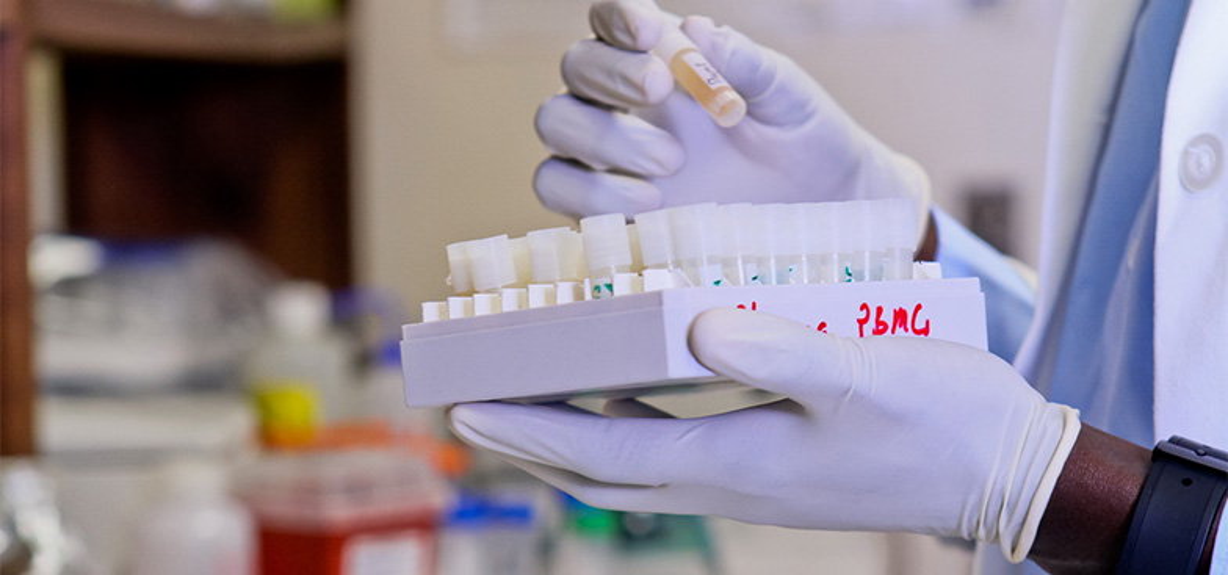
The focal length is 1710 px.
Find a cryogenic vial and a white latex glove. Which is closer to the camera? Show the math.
Cryogenic vial: at (699, 77), depth ≈ 58.6 cm
White latex glove: at (813, 441), depth ≈ 52.5 cm
Compare the depths: 52.5 < 58.6
Closer to the camera: white latex glove
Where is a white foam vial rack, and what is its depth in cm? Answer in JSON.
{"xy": [655, 339], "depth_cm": 49.6}
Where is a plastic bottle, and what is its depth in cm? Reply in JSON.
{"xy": [304, 350], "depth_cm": 110.3}
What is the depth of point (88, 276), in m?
1.07
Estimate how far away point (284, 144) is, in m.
1.26
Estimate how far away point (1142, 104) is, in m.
0.64
